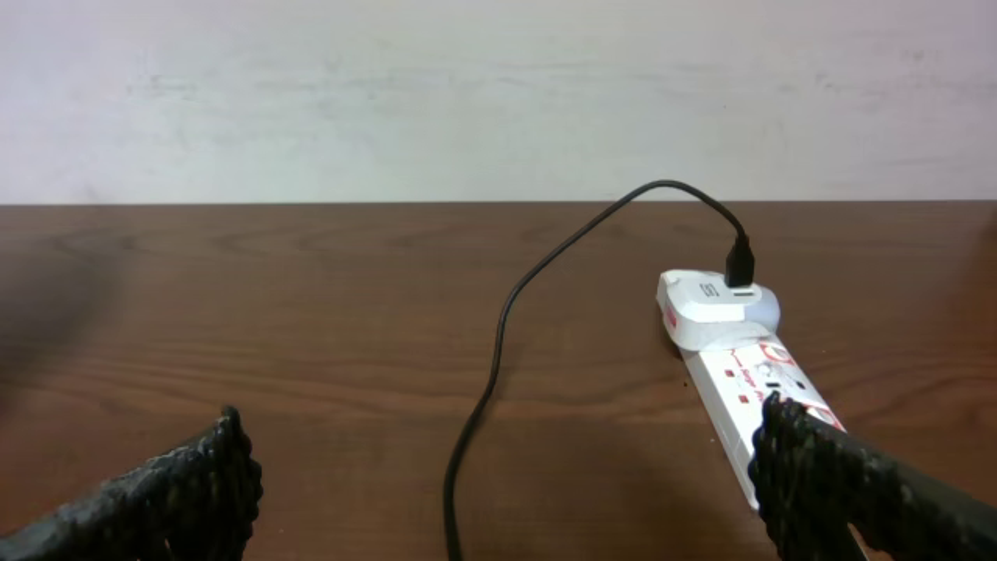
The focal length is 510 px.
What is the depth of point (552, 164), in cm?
59.0
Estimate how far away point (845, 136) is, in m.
0.560
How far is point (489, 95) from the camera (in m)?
0.553
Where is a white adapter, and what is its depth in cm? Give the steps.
Location: (722, 320)
Edges: (701, 395), (788, 353)
Size in the image = √((788 - 701)² + (395 - 353)²) = 97 px
Actual size ≈ 6.2 cm
Depth = focal length × actual size / size in the image = 510 × 6.2 / 97 = 32.6 cm
